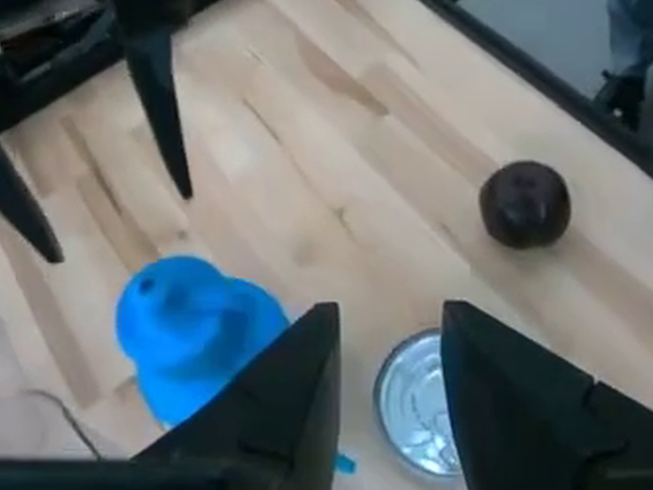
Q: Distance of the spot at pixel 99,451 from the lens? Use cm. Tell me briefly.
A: 41.1 cm or so.
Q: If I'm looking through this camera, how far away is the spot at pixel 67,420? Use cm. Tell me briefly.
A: It's roughly 42.4 cm from the lens.
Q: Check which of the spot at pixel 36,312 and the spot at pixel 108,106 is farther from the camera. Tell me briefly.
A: I think the spot at pixel 108,106.
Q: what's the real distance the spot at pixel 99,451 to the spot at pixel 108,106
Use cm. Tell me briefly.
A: Roughly 29.5 cm.
